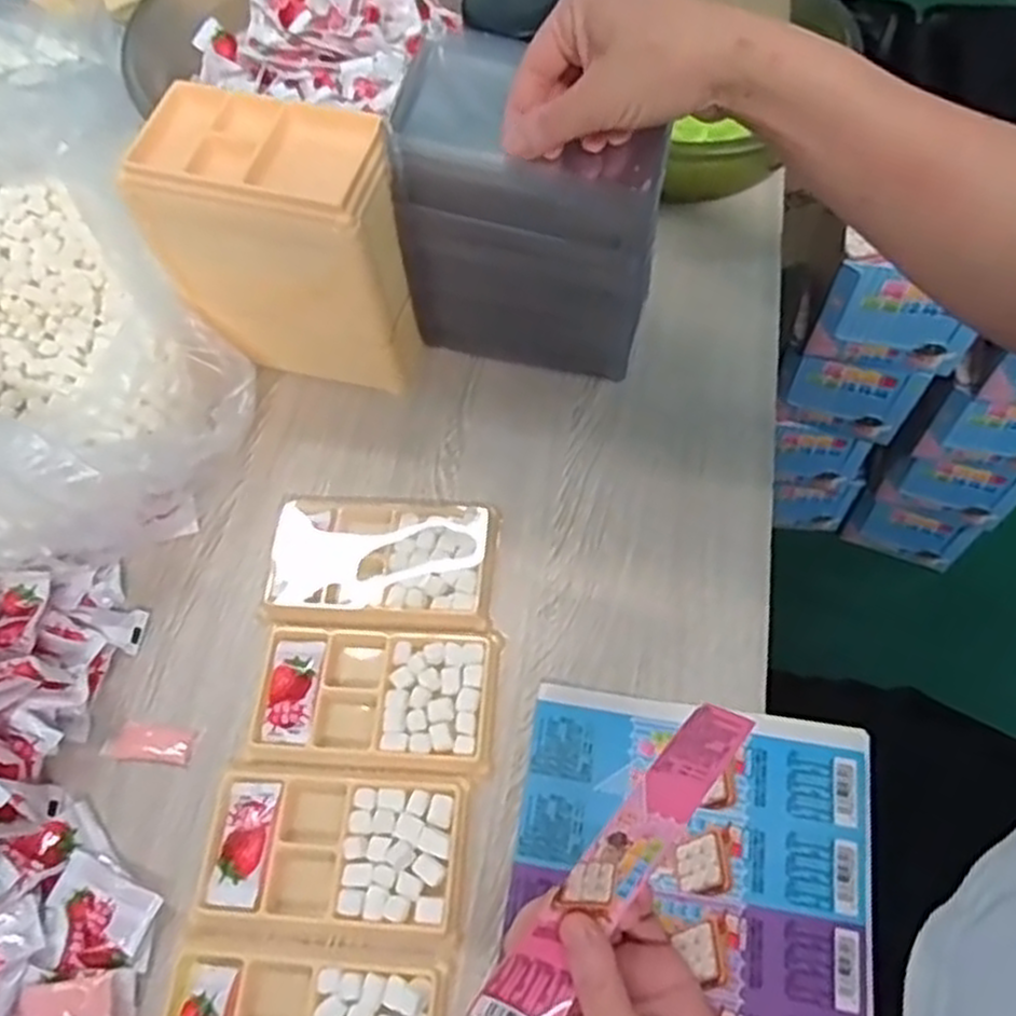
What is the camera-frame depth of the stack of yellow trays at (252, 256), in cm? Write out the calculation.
Edges: (273, 98), (273, 368)
Real span parallel to the image plane ≈ 16.6 cm
Apparent span = 368 - 98 = 270 px
Focal length ≈ 830 px
Distance = focal length · real span / apparent span = 830 · 16.6 / 270 = 51.0 cm
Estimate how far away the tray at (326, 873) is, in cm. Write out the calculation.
Edges: (204, 861), (462, 861)
Real span parallel to the image plane ≈ 12.9 cm
Apparent span = 462 - 204 = 258 px
Distance = focal length · real span / apparent span = 830 · 12.9 / 258 = 41.5 cm
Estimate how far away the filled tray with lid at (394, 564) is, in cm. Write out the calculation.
Edges: (270, 558), (492, 570)
Real span parallel to the image plane ≈ 13.0 cm
Apparent span = √((492 - 270)² + (570 - 558)²) = 222 px
Distance = focal length · real span / apparent span = 830 · 13.0 / 222 = 48.6 cm
